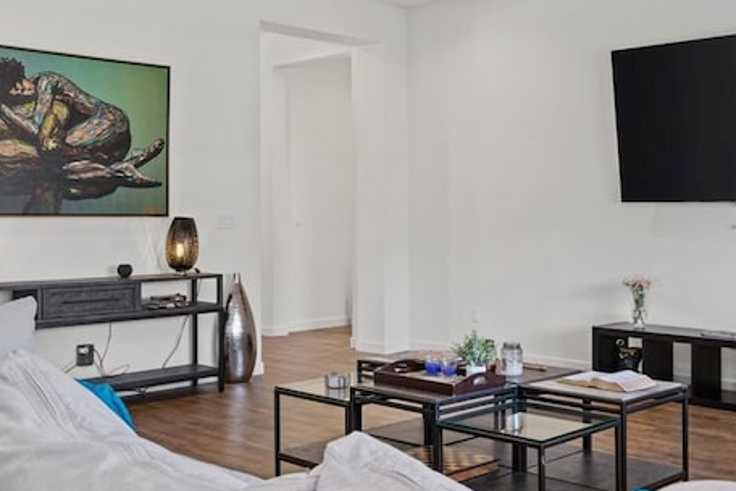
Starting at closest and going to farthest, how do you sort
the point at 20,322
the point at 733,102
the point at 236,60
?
1. the point at 20,322
2. the point at 733,102
3. the point at 236,60

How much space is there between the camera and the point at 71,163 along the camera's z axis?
5.55 metres

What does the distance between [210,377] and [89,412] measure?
14.4 ft

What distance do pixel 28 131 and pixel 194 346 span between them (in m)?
1.68

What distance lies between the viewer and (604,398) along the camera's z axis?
3376mm

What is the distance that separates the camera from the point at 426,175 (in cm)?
729

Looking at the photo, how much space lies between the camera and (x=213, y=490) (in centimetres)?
122

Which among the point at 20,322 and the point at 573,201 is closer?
the point at 20,322

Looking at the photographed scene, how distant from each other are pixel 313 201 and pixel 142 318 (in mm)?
3718

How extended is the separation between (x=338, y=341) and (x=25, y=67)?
3788 mm

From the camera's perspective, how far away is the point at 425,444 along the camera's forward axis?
3892mm

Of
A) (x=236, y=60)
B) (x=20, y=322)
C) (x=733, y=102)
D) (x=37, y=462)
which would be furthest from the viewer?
(x=236, y=60)

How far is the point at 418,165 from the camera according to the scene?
735 cm

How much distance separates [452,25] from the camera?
7081 mm

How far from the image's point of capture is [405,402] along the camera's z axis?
3.74m

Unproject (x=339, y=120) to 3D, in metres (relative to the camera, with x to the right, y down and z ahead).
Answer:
(-0.28, -1.25, 9.27)

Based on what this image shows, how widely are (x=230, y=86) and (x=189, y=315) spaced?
1.56 meters

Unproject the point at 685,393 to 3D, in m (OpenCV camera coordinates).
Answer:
(1.24, 0.58, 3.58)

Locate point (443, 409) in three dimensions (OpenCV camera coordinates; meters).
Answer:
(0.28, 0.61, 3.45)

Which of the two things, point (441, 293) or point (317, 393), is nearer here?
point (317, 393)

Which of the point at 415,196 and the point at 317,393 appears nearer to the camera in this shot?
the point at 317,393

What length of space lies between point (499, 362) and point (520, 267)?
278 cm

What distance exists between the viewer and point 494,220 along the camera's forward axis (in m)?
6.83
